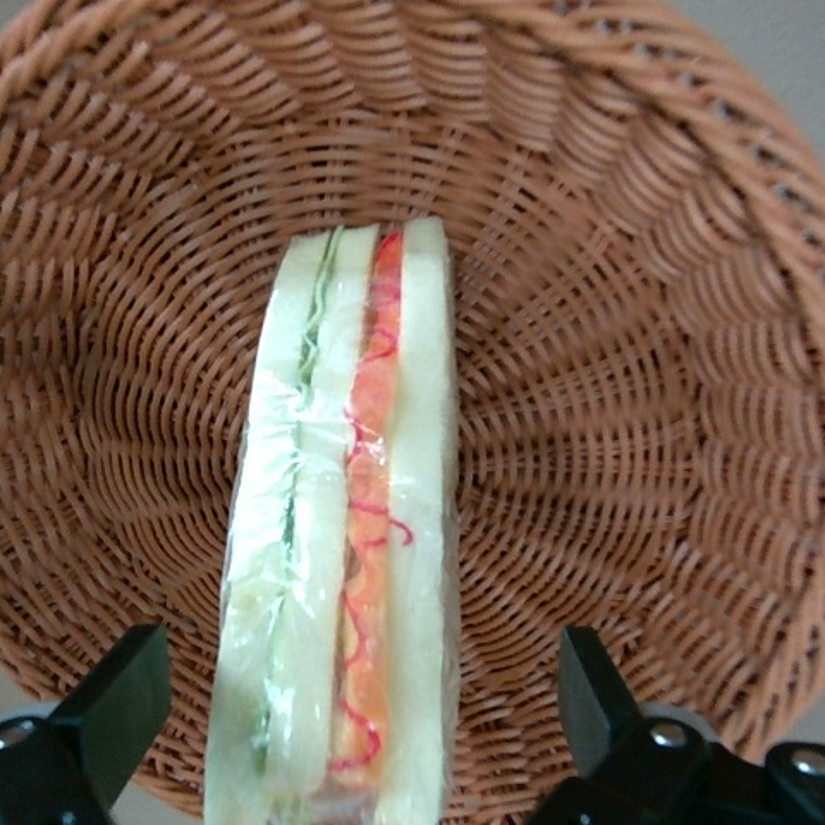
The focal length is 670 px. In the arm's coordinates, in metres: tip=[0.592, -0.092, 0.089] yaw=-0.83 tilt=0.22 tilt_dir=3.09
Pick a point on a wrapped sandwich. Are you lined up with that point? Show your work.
Wrapped sandwich: at (344, 568)
Spot straight below the gripper: (369, 634)
Gap right in the image ≈ -0.003 m
Gap up in the image ≈ 0.025 m
Image right, in the arm's axes = (cos(yaw), sin(yaw)) = (cos(-0.83), sin(-0.83)) = (0.675, -0.738)
Image up, in the arm's axes = (-sin(yaw), cos(yaw)) = (0.738, 0.675)
Move = gap right × image right + gap up × image up = -0.003 × (0.675, -0.738) + 0.025 × (0.738, 0.675) = (0.016, 0.019) m
Goal = tip + move = (0.592, -0.092) + (0.016, 0.019) = (0.608, -0.073) m
Length of the move = √(0.016² + 0.019²) = 0.025 m
Lined up (within 0.02 m)? 0.025 ≥ 0.02, so no
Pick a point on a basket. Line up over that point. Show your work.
Basket: at (690, 397)
Spot straight below the gripper: (369, 634)
Gap right in the image ≈ 0.087 m
Gap up in the image ≈ 0.043 m
Image right, in the arm's axes = (cos(yaw), sin(yaw)) = (cos(-0.83), sin(-0.83)) = (0.675, -0.738)
Image up, in the arm's axes = (-sin(yaw), cos(yaw)) = (0.738, 0.675)
Move = gap right × image right + gap up × image up = 0.087 × (0.675, -0.738) + 0.043 × (0.738, 0.675) = (0.090, -0.035) m
Goal = tip + move = (0.592, -0.092) + (0.090, -0.035) = (0.682, -0.127) m
Length of the move = √(0.090² + (-0.035)²) = 0.097 m
Already lined up (within 0.02 m)? 0.097 ≥ 0.02, so no
